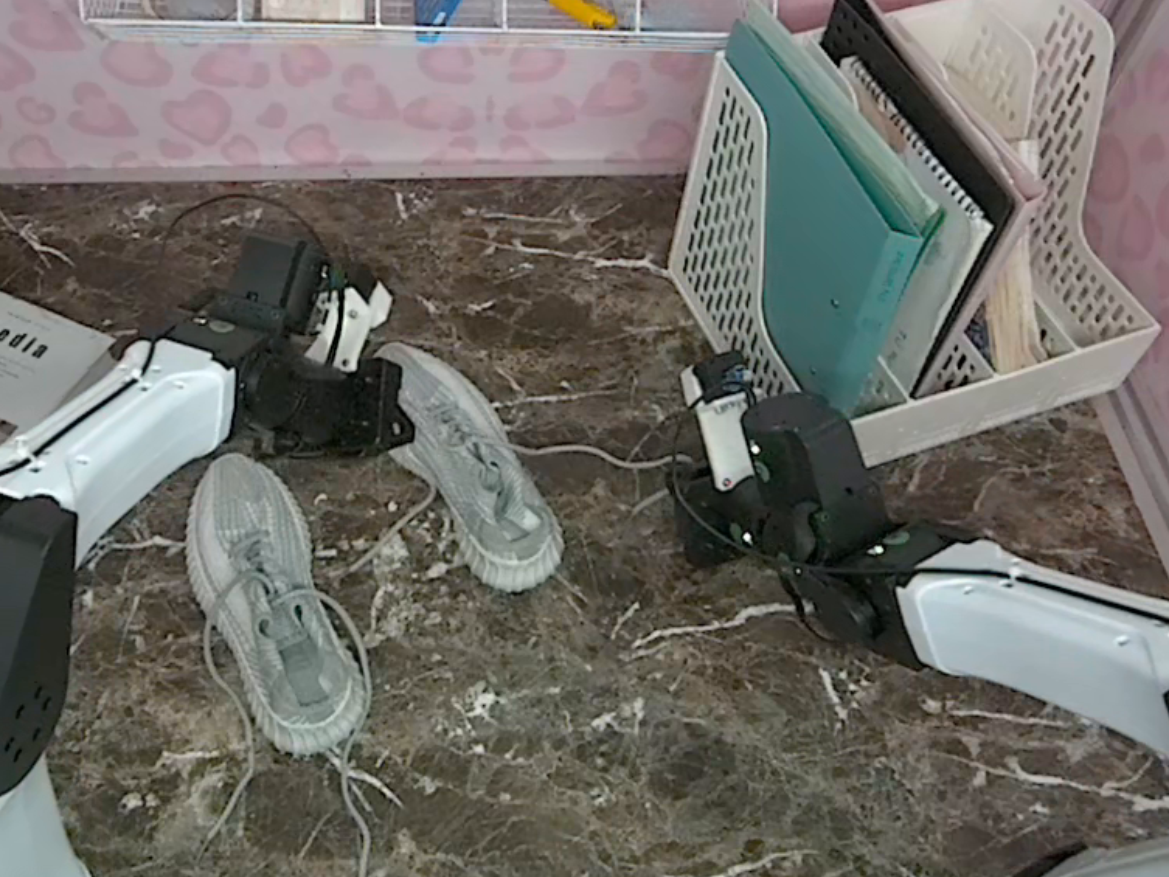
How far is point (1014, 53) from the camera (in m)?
0.963
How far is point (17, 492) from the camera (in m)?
0.515
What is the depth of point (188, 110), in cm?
121.5
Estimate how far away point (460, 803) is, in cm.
83.5
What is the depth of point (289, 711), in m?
0.830
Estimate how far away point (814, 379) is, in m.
0.937
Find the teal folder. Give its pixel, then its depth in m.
(853, 222), 0.785 m
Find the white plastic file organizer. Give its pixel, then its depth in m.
(1073, 312), 1.078 m
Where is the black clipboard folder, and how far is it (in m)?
(857, 31), 0.910 m
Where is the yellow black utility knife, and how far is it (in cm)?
(573, 0), 99.3 cm
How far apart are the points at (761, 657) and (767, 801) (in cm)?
10.5
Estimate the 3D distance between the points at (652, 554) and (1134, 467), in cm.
45.2
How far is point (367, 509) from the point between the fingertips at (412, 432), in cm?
10.3
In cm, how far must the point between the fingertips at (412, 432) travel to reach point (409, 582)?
12.5
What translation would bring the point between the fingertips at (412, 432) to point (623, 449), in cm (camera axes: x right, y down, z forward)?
18.4, 2.8, 9.5
